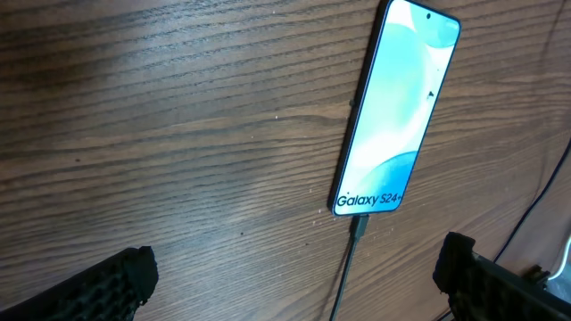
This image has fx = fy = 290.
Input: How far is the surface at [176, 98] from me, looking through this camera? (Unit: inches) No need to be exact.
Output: 6 in or so.
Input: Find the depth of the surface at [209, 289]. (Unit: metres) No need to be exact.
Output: Roughly 0.20 m.
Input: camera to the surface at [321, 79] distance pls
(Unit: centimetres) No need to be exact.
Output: The camera is 18 cm from the surface at [321, 79].
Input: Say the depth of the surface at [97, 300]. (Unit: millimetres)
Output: It's roughly 71 mm from the lens.
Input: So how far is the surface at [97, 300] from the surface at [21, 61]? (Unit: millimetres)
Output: ~106 mm
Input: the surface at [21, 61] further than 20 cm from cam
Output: No.
